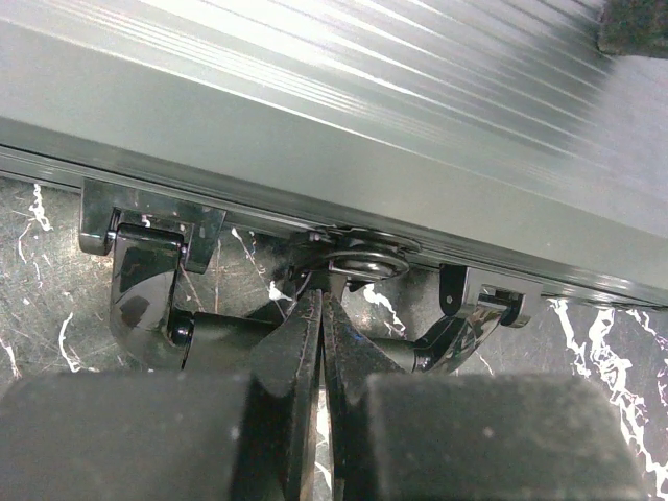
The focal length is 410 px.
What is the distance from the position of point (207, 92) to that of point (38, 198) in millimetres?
110

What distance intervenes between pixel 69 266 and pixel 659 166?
18.7 centimetres

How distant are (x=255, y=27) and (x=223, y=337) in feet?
0.328

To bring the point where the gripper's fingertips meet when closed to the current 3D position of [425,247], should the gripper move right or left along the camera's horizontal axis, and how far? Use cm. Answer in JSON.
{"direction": "right", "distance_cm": 3.2}

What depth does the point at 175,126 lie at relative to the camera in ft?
0.228

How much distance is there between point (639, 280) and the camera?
0.116 meters

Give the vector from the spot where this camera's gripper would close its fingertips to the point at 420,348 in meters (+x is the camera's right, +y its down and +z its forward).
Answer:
(0.040, 0.021, 0.019)

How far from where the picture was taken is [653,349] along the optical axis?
0.256 metres

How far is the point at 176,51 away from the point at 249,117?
1.5cm

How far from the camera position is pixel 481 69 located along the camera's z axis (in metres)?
0.088

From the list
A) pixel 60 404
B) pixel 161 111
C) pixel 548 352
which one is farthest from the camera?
pixel 548 352

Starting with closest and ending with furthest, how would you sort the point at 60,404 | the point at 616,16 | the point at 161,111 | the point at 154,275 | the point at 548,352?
the point at 60,404 < the point at 161,111 < the point at 616,16 < the point at 154,275 < the point at 548,352

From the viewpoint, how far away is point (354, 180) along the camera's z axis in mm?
81

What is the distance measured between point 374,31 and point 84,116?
5.4 centimetres

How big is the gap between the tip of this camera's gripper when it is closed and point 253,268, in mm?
36

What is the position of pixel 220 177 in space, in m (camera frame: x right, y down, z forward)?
(-0.020, -0.015, 0.079)

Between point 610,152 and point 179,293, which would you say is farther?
point 179,293

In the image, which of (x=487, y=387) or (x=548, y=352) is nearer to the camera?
(x=487, y=387)

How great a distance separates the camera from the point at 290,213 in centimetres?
10.6

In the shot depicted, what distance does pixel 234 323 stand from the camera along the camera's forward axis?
0.143 metres

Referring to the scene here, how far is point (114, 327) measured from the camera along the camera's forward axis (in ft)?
0.421

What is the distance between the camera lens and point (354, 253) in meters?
0.113

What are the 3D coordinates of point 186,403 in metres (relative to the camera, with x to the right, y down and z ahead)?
(-0.011, 0.012, 0.032)

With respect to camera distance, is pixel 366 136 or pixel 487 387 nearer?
pixel 487 387

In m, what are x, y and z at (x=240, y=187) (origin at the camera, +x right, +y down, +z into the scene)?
(-0.018, -0.014, 0.085)

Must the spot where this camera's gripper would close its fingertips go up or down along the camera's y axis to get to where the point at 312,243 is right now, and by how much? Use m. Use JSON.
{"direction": "up", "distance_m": 0.021}

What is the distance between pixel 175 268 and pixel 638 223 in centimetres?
12.6
